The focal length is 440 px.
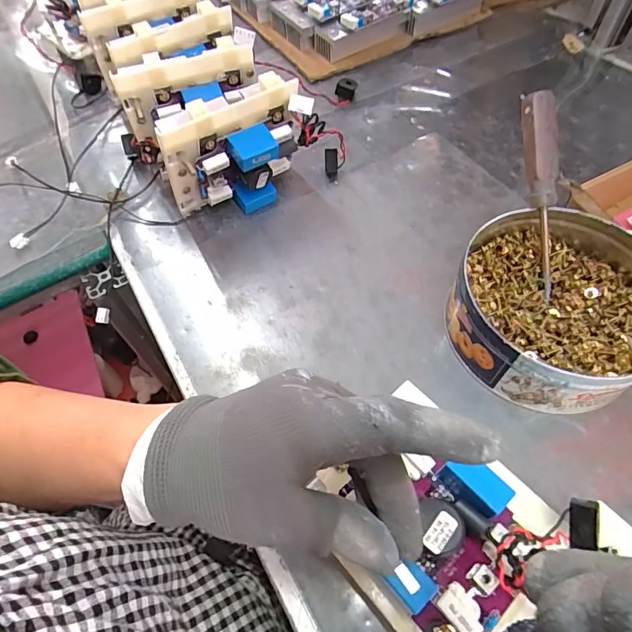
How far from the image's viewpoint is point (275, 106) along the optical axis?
388mm

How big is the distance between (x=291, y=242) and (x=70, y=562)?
0.996 ft

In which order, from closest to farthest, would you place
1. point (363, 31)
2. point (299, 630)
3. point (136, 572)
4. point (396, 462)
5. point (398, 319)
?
point (396, 462)
point (136, 572)
point (299, 630)
point (398, 319)
point (363, 31)

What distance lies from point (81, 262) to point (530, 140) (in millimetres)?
410

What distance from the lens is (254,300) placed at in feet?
1.277

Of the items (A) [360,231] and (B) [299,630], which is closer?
(B) [299,630]

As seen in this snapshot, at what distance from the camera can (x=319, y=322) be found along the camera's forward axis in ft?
1.213

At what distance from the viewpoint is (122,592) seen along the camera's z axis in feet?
0.689

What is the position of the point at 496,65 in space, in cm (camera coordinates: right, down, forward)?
(22.8, -31.7, 55.8)

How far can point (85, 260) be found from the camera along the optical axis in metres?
0.430

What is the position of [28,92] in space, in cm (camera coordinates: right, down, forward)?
(-37.5, -29.2, 57.5)

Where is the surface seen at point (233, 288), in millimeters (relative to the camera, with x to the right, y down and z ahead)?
(-74, -24, 395)

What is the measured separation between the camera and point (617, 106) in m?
0.508

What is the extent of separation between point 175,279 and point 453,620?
32.8cm

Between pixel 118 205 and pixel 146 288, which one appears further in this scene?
pixel 118 205

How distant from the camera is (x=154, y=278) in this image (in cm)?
40.5

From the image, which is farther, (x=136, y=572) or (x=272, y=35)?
(x=272, y=35)

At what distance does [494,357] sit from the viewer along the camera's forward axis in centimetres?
30.5

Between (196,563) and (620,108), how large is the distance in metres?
0.623

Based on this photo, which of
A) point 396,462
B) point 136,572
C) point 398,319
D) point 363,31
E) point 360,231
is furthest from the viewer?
point 363,31

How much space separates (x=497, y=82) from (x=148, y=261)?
18.04 inches

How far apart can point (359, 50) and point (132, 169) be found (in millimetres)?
326

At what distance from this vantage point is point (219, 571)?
29.6cm
